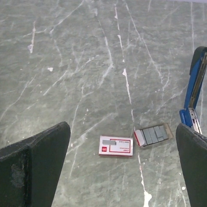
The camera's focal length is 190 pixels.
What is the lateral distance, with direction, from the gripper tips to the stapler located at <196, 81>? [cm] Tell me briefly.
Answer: 14.9 cm right, more or less.
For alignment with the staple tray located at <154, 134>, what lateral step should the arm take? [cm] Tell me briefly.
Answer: 6.0 cm right or so.
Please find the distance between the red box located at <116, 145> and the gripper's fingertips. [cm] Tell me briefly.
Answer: About 24.2 cm from the red box located at <116, 145>.
